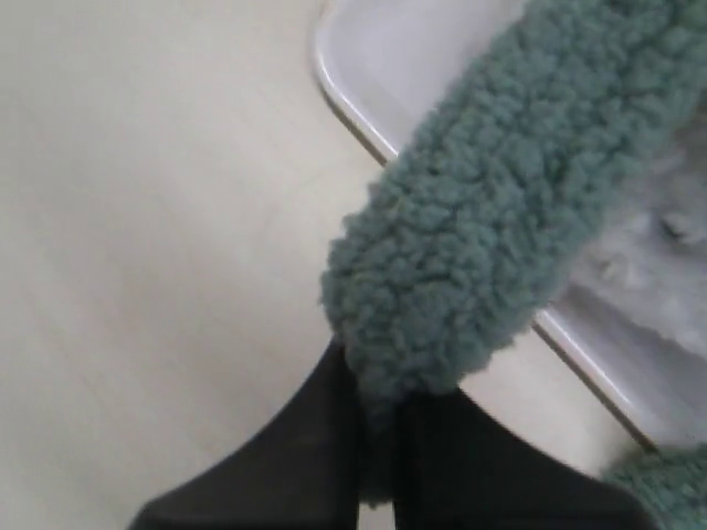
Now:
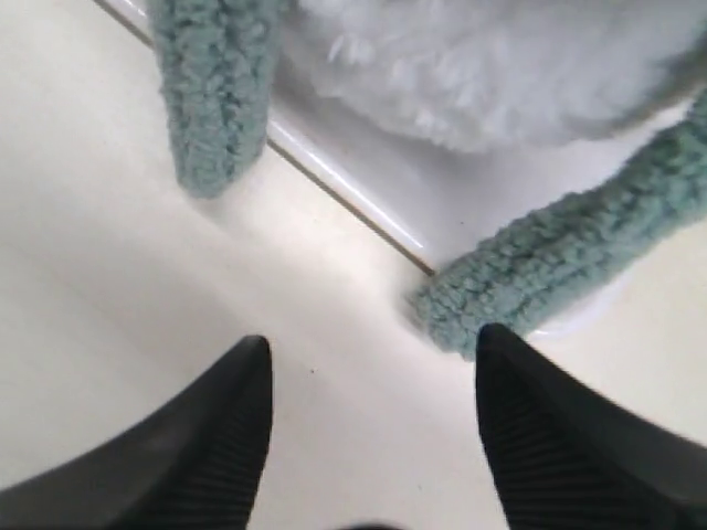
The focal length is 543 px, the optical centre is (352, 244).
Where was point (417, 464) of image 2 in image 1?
out of view
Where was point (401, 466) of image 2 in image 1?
out of view
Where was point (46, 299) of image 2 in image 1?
hidden
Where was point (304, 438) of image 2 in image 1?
out of view
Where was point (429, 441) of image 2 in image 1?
out of view
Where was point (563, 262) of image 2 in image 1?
out of view
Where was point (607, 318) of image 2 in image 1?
out of view
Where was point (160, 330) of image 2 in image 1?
hidden
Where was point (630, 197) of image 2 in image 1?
out of view
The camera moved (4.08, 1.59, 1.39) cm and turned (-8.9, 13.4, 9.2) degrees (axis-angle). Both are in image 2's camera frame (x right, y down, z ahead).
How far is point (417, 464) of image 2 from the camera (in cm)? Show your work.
Same point in image 1: out of view, so can't triangulate
Estimated depth ≈ 20.8 cm
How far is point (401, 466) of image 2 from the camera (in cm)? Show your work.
Same point in image 1: out of view, so can't triangulate
Estimated depth ≈ 20.7 cm
